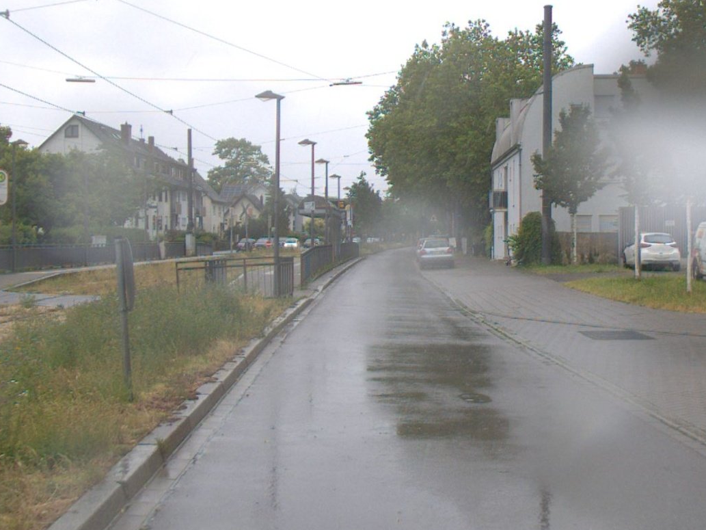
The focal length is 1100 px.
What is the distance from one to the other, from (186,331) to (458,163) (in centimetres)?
6192

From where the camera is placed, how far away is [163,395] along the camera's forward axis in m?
9.72

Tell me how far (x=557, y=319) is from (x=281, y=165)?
8.29 meters

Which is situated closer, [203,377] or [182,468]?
[182,468]

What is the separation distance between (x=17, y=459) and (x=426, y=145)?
225 ft

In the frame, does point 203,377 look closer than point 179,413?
No

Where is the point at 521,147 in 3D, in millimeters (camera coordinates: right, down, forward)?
(8211, -5451, 53371)

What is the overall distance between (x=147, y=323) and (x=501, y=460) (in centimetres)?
534

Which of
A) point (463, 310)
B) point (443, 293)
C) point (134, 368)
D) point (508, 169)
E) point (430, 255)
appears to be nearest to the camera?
point (134, 368)

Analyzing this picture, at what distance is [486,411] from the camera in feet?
31.9

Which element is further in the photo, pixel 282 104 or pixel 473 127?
pixel 473 127

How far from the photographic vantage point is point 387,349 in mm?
14828

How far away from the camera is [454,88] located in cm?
7482

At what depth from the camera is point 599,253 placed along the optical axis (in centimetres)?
4939

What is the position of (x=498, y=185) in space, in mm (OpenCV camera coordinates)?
(9041, -4704, 68124)

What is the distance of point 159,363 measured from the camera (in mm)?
10752

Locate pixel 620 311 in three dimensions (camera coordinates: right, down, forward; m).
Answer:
(5.15, 0.85, 21.09)

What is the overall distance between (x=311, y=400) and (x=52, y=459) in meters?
4.16

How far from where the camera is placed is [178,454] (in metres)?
7.79

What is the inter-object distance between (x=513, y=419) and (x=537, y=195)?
1773 inches

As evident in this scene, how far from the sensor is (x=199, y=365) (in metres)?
11.7

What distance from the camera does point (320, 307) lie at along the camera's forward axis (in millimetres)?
23373

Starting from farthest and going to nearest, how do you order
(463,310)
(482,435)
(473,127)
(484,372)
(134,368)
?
(473,127)
(463,310)
(484,372)
(134,368)
(482,435)
